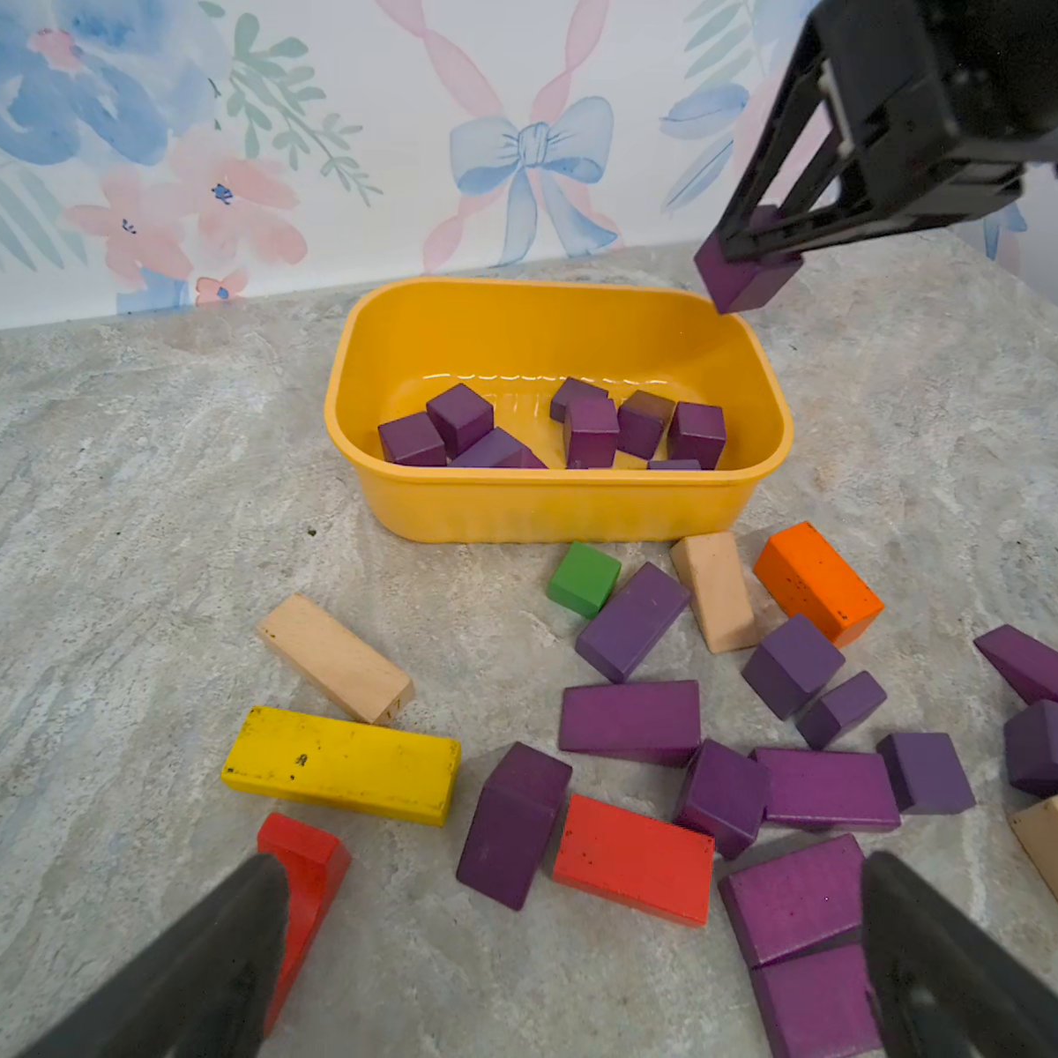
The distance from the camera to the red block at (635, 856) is 9.1 inches.
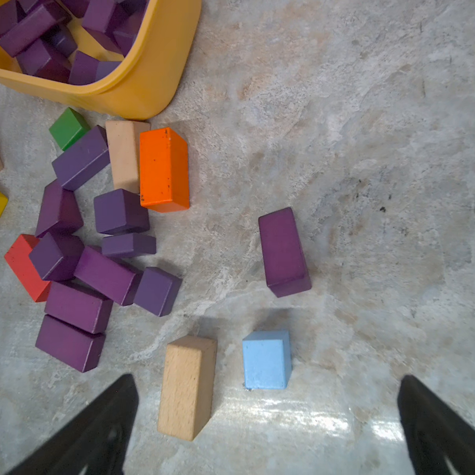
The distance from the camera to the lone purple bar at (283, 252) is 8.4 inches.
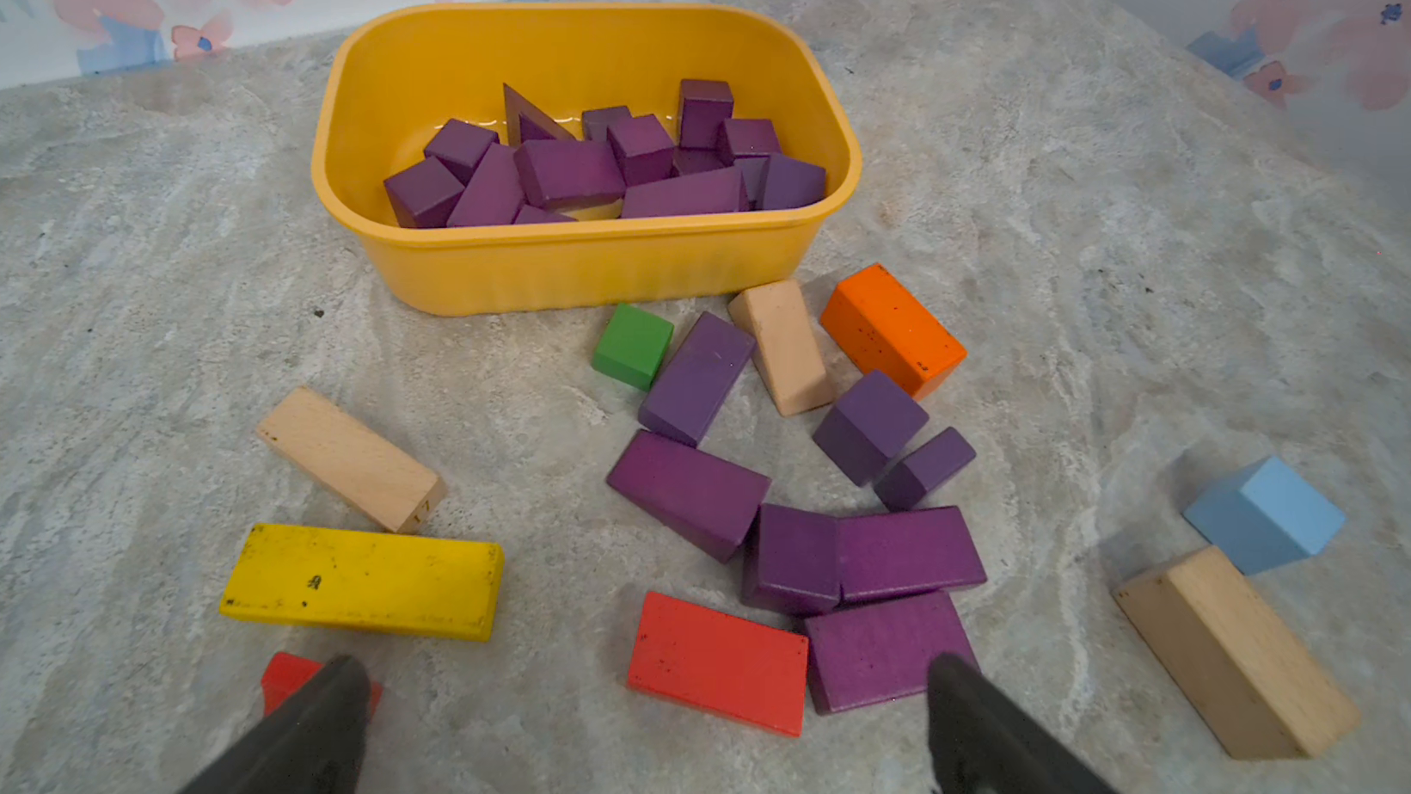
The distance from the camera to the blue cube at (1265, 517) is 9.1 inches.
